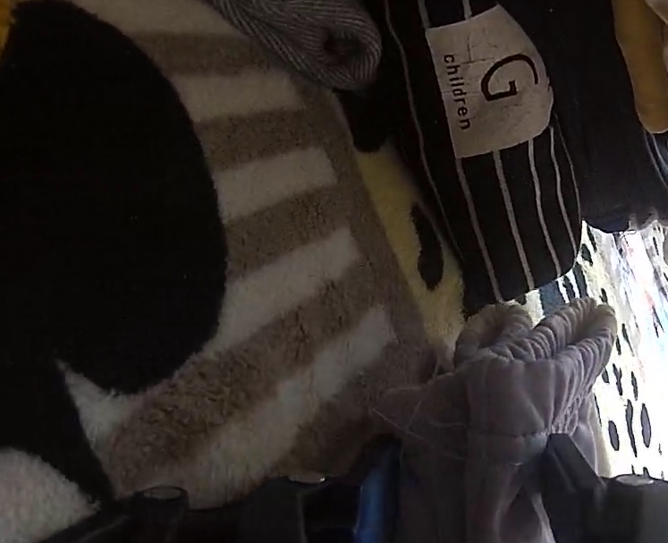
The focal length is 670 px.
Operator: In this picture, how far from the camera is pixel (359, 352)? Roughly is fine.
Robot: 16 cm
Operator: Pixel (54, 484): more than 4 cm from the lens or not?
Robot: yes
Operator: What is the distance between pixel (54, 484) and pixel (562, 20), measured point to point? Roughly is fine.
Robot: 18 cm
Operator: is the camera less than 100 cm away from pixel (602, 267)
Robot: yes
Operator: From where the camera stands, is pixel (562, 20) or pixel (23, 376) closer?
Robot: pixel (23, 376)
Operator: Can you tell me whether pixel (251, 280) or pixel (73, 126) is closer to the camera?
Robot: pixel (73, 126)
